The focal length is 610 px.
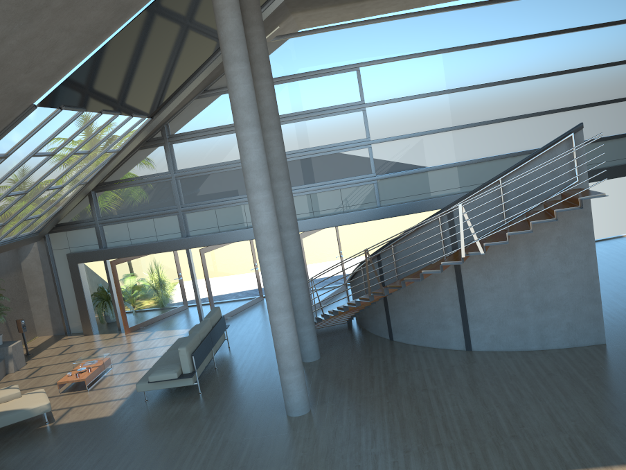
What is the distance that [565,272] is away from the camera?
10055 mm

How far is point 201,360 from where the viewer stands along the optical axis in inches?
445

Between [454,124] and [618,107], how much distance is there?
166 inches

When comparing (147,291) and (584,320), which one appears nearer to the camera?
(584,320)

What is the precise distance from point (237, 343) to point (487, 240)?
6526mm

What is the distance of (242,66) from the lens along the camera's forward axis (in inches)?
341

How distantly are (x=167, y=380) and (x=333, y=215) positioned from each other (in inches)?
238

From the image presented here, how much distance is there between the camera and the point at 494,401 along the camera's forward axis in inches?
346

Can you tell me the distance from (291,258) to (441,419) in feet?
13.7

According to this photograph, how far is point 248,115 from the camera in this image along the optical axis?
875cm

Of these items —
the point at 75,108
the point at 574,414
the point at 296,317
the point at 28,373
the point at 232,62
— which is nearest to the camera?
the point at 574,414

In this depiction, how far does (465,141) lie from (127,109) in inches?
316

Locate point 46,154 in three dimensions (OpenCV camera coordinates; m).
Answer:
(-4.83, -1.45, 11.07)

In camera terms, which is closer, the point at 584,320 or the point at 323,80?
the point at 584,320

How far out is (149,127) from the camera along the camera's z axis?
1413 cm

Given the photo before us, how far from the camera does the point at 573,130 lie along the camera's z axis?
9658mm

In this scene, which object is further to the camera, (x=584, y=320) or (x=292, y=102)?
(x=292, y=102)

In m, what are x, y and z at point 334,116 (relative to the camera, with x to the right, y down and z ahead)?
(0.51, -2.89, 14.92)

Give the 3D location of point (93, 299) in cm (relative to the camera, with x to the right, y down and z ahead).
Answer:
(-628, 183, 1751)

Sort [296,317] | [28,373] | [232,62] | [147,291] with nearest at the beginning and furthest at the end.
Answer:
[232,62] < [296,317] < [28,373] < [147,291]

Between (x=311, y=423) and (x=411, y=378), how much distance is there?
1.97 meters

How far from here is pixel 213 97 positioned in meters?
15.1

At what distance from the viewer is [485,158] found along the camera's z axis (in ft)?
49.7
